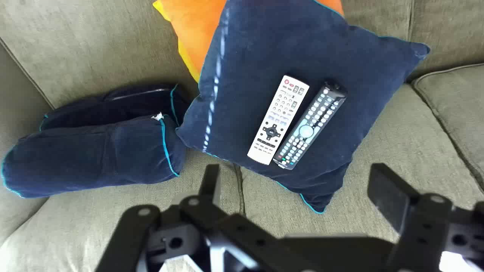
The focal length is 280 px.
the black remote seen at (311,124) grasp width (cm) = 4.6
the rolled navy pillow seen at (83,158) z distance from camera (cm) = 65.2
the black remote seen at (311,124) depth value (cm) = 52.9
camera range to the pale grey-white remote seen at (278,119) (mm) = 543
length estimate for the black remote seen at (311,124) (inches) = 7.8
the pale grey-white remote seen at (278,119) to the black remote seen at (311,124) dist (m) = 0.064
